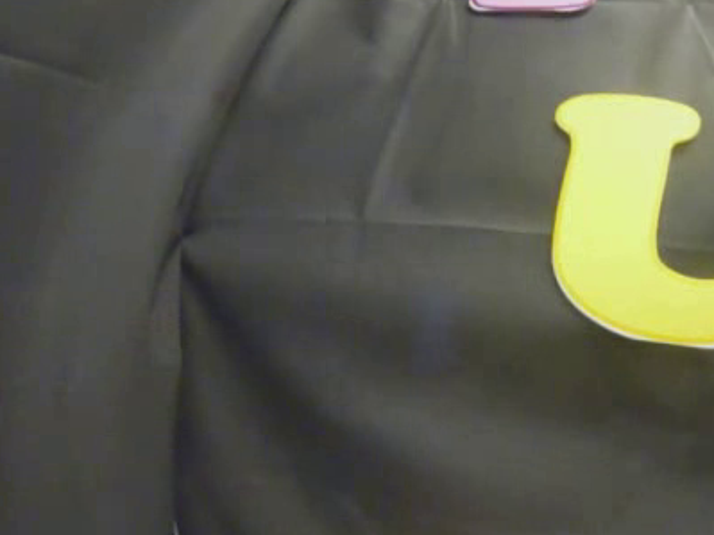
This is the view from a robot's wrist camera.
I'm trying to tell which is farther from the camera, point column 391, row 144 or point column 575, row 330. point column 391, row 144
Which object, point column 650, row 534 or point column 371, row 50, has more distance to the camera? point column 371, row 50
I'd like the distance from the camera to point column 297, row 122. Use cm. 82.9
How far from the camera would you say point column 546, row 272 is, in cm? 62.3
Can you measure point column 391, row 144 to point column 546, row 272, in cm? 29.2
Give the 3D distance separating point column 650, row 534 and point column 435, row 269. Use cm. 44.7
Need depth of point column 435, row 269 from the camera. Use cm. 69.0
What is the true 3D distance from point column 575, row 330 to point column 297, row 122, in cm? 52.3
